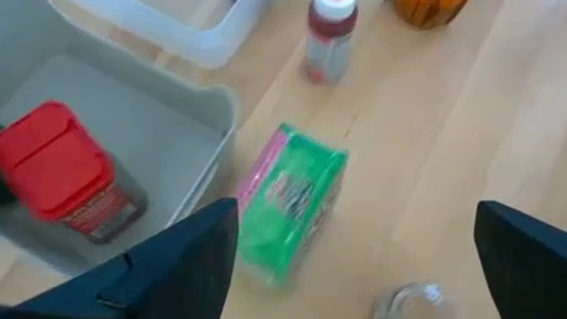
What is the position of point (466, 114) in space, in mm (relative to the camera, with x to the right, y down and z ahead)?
(154, -38, 369)

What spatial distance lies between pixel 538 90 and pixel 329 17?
210 millimetres

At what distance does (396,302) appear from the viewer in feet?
0.89

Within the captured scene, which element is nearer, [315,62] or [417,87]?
[315,62]

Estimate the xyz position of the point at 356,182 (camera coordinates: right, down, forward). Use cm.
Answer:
(5.7, 1.8, 34.9)

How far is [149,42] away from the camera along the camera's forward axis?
38.5 cm

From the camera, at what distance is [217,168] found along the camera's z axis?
299 mm

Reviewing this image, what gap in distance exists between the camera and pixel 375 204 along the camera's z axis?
1.126 feet

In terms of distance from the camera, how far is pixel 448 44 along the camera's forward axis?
0.39 meters

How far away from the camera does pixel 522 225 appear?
0.09 metres

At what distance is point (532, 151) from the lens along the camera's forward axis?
14.10 inches

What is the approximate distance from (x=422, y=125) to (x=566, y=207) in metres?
0.13

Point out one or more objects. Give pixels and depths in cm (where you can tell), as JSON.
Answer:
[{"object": "red-capped bottle", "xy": [331, 17], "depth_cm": 29.7}, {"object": "small clear jar", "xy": [412, 314]}, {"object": "red box", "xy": [60, 168], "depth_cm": 26.0}, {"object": "grey bin", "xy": [128, 107], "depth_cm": 36.4}, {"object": "green box", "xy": [287, 199], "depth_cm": 21.4}]

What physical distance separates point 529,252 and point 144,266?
2.66 inches

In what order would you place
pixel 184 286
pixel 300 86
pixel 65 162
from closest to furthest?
pixel 184 286, pixel 65 162, pixel 300 86

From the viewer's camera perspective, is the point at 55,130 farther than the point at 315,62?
No

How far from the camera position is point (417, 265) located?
329 millimetres

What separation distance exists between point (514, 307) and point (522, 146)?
31.5 cm
